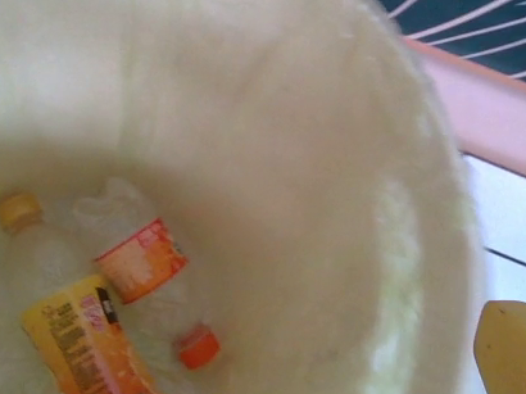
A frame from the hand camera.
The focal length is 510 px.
[request] Which is farther from the tips of the gripper's fingers, the yellow cap at <18, 209> or the orange-and-yellow label?
[reply] the yellow cap
[request] which is further from the gripper's fingertips, the small orange cap at <195, 345> or the large round cream-yellow bin at <415, 213>? give the object's name.
[reply] the small orange cap
